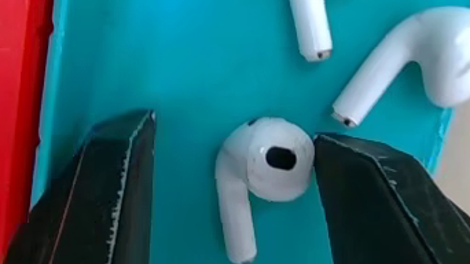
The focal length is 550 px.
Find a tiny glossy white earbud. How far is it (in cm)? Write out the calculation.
Pixel: (267, 157)
Opposite edges: (222, 223), (295, 126)
Size in the image = sqrt((295 - 222)^2 + (223 - 126)^2) = 121 px
Physical size: about 2.3 cm
Depth = focal length * physical size / size in the image = 550 * 2.3 / 121 = 10.5 cm
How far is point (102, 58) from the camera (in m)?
0.099
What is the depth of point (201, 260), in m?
0.110
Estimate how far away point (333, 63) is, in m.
0.101
